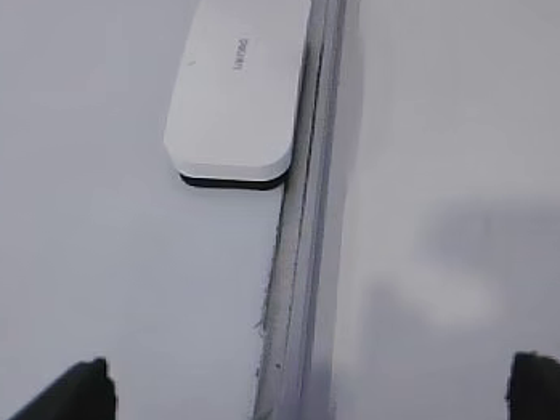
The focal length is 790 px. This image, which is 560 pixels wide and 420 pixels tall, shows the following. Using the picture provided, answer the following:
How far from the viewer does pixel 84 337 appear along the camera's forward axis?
34.0 centimetres

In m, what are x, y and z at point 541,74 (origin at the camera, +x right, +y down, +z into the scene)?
(0.147, -0.076, 0.440)

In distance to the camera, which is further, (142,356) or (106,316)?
(106,316)

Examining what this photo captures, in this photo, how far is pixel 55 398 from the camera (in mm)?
103

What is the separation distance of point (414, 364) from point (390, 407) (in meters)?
0.023

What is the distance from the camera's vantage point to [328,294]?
0.358 m

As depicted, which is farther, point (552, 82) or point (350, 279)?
point (552, 82)

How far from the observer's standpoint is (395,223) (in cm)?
38.1

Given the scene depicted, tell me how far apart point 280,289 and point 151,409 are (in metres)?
0.081

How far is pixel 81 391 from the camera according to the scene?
105mm

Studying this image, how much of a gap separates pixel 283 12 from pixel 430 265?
160mm

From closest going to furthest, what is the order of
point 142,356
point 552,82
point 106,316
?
point 142,356 < point 106,316 < point 552,82

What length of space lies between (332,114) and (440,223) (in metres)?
0.090

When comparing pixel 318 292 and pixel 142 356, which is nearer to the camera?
pixel 142 356

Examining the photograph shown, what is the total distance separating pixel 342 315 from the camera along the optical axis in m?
0.352

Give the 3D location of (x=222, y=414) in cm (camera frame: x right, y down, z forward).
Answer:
(-2.2, 7.7, 29.4)

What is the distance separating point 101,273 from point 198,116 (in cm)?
8.7

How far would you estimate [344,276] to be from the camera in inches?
14.34

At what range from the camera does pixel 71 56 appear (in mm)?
453

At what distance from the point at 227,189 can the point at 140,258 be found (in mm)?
53

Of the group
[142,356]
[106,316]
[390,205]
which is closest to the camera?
[142,356]

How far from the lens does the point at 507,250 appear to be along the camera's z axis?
1.208 ft

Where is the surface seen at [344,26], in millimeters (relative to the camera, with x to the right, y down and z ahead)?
(38, -109, 472)
